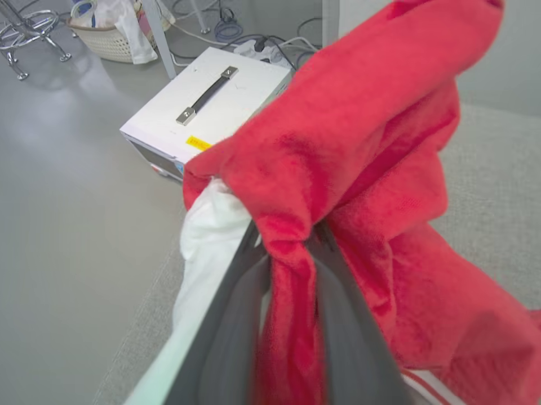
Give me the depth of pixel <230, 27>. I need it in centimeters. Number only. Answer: 107.5
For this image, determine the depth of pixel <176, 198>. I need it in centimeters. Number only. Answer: 73.0
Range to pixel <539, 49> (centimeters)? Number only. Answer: 36.5
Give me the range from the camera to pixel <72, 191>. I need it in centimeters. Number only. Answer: 80.9
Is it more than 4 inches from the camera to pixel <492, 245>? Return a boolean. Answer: true
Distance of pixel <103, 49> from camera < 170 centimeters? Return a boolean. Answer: true
